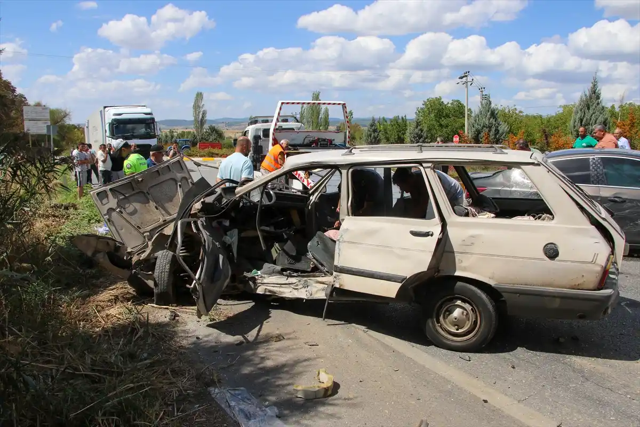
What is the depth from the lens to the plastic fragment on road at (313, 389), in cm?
363.7
